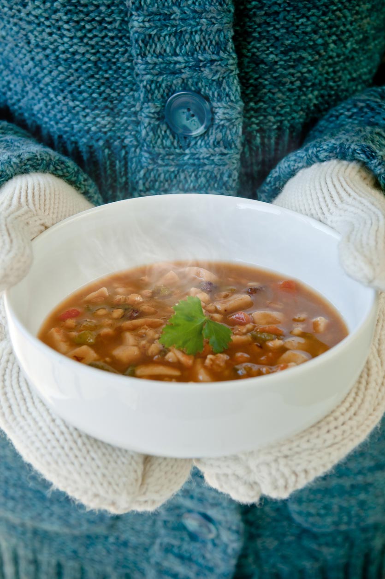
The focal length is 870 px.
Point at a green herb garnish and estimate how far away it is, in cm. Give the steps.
Position in the image: (193, 329)
Edges: (168, 321), (231, 340)
Size in pixels = sqrt((231 - 168)**2 + (340 - 321)**2) = 66 px
Actual size ~ 3.0 cm
Depth = focal length * actual size / size in pixels = 870 * 3.0 / 66 = 39.5 cm
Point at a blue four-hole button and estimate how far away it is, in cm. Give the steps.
Position in the image: (188, 114)
Edges: (167, 101), (209, 125)
Size in pixels = sqrt((209 - 167)**2 + (125 - 101)**2) = 48 px
Actual size ~ 2.8 cm
Depth = focal length * actual size / size in pixels = 870 * 2.8 / 48 = 50.8 cm
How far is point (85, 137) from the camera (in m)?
0.524
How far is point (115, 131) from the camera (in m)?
0.519
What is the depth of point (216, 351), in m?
0.391
